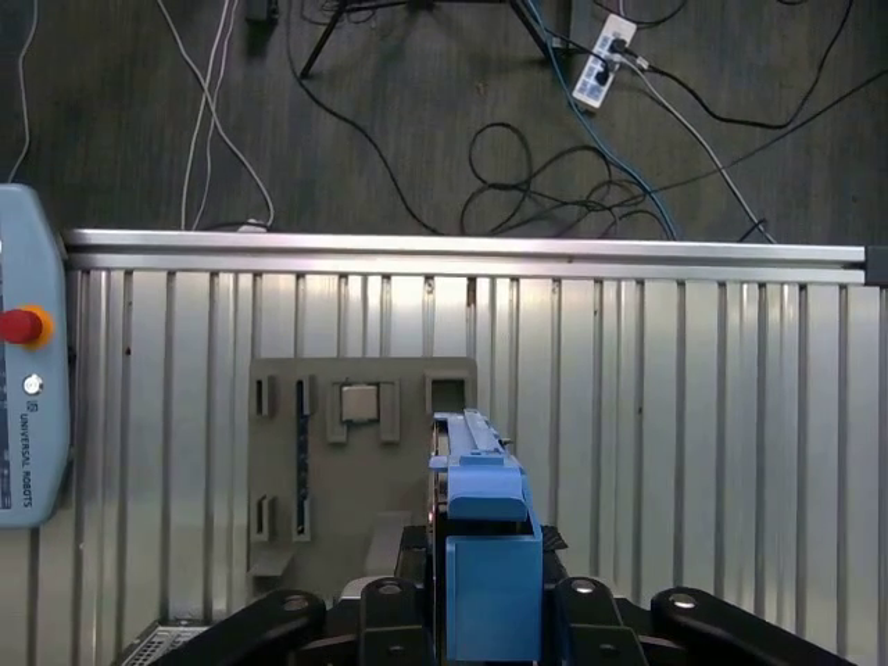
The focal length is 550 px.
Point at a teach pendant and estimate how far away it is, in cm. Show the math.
Pixel: (28, 361)
Endpoints: (35, 193), (35, 526)
Apparent size = 526 − 193 = 333 px
Real size ≈ 28.7 cm
Depth = focal length × real size ÷ apparent size = 550 × 28.7 ÷ 333 = 47.4 cm
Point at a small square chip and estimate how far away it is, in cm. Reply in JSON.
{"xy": [362, 403], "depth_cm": 49.4}
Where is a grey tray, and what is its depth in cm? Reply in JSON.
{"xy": [348, 486], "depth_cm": 50.0}
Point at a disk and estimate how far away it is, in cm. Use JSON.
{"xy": [484, 515], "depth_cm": 12.4}
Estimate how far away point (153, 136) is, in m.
1.36
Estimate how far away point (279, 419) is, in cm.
50.0
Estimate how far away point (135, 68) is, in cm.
135.9
